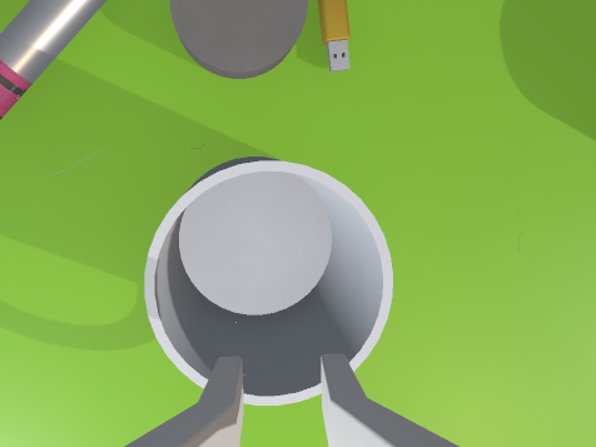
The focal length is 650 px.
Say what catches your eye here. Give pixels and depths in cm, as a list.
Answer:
- mug [268,277]: 28.5 cm
- battery [21,54]: 24.7 cm
- plug [334,31]: 26.7 cm
- cylinder [238,33]: 25.0 cm

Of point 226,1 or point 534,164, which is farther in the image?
point 534,164

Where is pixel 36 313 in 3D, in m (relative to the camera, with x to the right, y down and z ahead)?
(-0.114, 0.040, 0.280)

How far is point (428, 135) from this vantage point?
0.29 m

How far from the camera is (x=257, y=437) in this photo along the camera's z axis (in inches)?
11.69

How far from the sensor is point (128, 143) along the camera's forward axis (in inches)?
10.85

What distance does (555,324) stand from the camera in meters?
0.31

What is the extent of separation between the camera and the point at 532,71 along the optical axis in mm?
291

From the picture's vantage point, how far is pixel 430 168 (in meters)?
0.29

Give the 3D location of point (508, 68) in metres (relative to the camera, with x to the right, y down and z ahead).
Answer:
(0.093, -0.068, 0.290)

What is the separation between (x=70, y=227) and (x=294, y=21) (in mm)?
128

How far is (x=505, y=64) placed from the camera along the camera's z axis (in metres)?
0.29

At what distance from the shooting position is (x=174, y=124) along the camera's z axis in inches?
10.90

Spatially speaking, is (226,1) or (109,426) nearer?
(226,1)

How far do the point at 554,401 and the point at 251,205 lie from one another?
171 mm

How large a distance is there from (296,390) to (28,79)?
0.534 ft

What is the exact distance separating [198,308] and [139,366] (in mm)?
54

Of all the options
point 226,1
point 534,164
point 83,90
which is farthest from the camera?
point 534,164
